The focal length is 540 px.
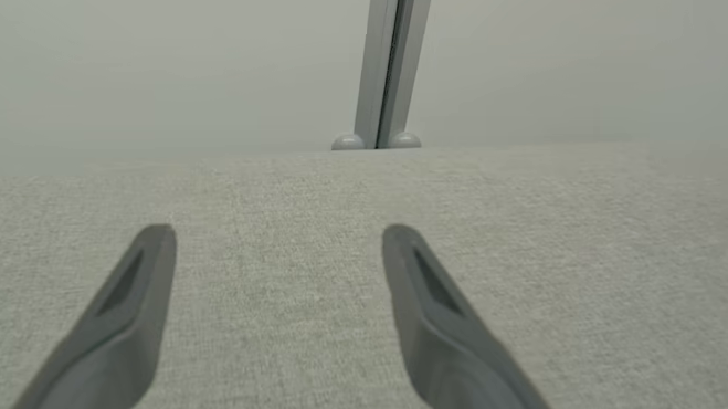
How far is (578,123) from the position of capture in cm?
72.6

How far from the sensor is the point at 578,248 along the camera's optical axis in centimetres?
25.3

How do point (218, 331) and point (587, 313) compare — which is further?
point (587, 313)

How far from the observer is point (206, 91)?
57.0cm

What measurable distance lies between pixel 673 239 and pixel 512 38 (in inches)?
16.55

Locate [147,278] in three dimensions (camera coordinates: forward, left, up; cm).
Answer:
(8.5, 3.5, -1.2)

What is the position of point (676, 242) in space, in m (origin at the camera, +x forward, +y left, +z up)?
(0.266, -0.142, -0.018)

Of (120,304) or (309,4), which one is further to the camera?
(309,4)

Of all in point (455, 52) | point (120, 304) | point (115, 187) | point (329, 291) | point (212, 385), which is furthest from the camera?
point (455, 52)

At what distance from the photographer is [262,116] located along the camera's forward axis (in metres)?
0.60

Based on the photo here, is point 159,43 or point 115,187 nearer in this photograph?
point 115,187

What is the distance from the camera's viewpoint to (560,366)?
7.39 inches

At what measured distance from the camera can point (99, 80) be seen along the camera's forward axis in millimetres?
533

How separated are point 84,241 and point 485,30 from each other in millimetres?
519

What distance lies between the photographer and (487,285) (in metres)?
0.22

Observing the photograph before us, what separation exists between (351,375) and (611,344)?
9.4 centimetres

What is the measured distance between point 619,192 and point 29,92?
0.54 metres

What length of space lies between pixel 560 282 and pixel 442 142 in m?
0.48

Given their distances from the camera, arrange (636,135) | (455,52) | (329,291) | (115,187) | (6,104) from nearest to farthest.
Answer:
(329,291), (115,187), (6,104), (455,52), (636,135)

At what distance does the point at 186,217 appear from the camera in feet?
0.81

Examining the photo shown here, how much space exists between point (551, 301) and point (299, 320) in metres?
0.10

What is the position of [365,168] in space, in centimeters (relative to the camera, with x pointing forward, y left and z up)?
(31.6, 0.0, 2.0)

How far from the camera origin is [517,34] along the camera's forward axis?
0.64 m
